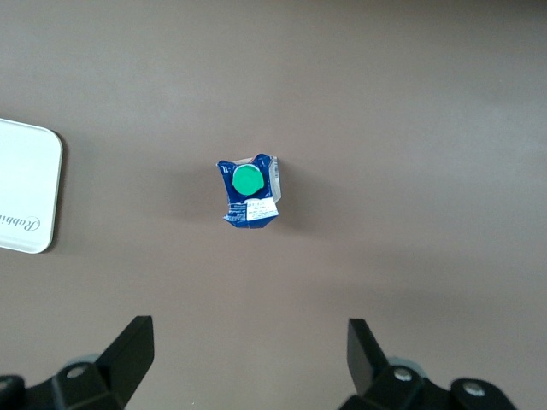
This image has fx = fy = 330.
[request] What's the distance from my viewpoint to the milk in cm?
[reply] Roughly 35.7 centimetres
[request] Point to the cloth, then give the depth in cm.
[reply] Not in frame
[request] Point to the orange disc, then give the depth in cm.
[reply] No orange disc visible
